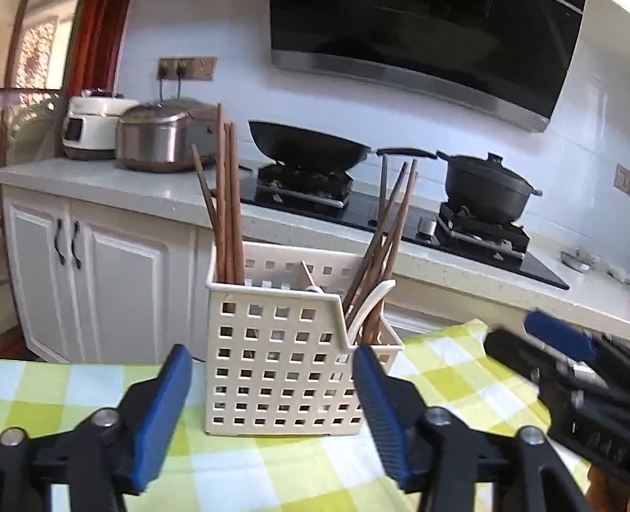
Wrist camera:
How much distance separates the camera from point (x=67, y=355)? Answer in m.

It's about 0.858 meters away.

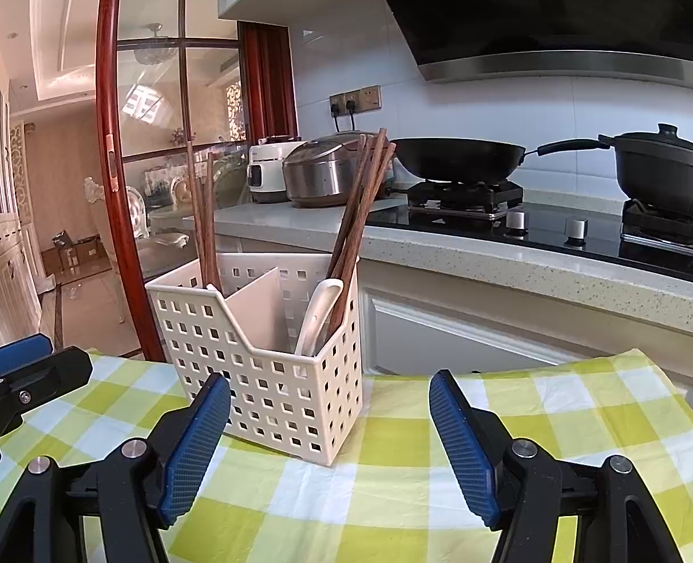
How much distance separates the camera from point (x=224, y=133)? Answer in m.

It's about 1.415 meters away.

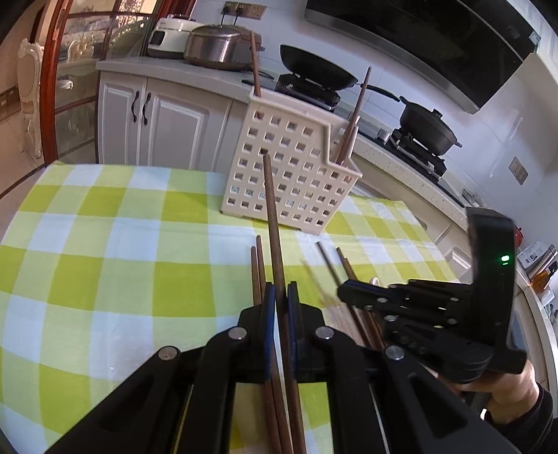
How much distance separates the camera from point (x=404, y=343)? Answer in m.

It's about 0.110 meters away.

